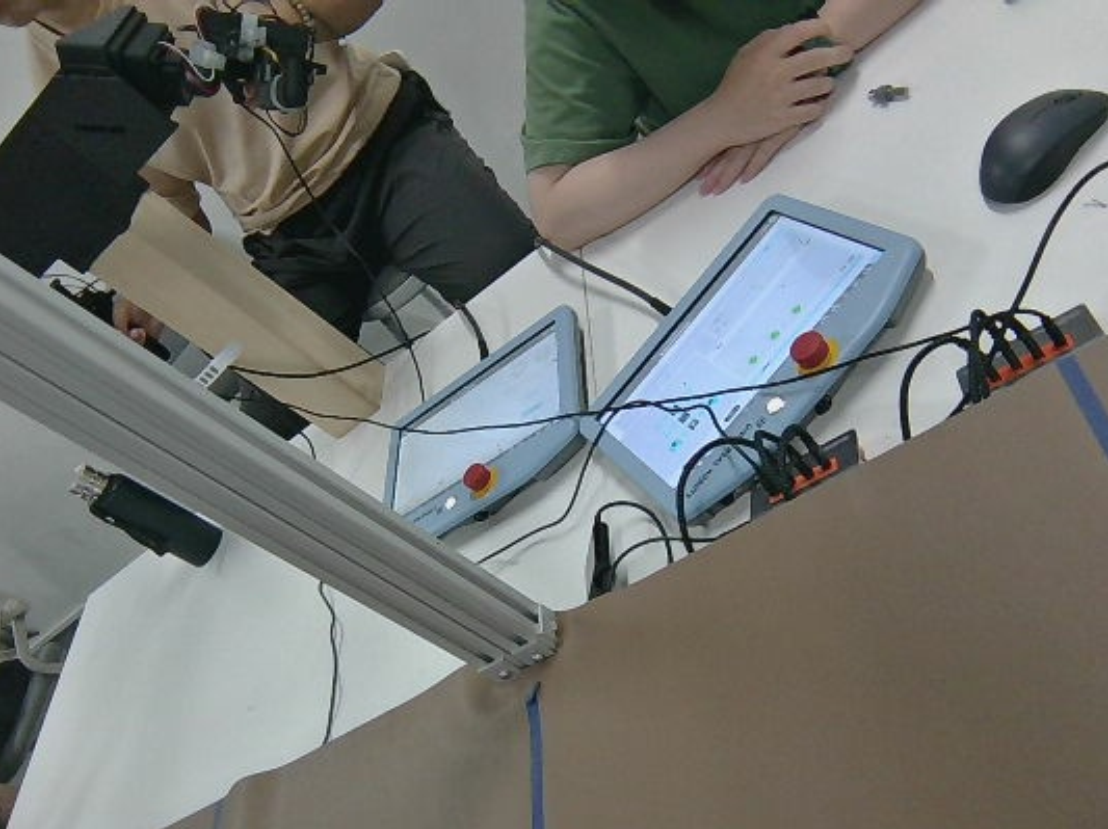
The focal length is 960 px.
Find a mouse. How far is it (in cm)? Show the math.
Pixel: (1042, 134)
Opposite edges: (1012, 112), (1065, 165)
Apparent size = √((1065 − 1012)² + (165 − 112)²) = 75 px
Physical size ≈ 6.0 cm
Depth = focal length × physical size / apparent size = 960 × 6.0 / 75 = 76.8 cm
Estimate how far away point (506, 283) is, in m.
1.276
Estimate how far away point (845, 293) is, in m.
0.793
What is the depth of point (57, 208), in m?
1.117
